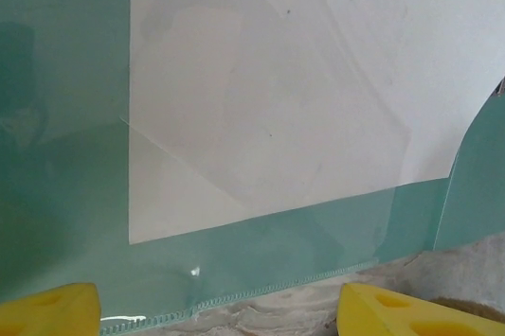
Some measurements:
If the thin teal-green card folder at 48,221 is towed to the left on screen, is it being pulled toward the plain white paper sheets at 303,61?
no
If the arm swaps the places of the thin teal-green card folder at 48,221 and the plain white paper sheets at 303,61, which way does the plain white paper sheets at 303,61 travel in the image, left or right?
left
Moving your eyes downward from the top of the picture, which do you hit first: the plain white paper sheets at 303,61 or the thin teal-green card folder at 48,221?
the plain white paper sheets
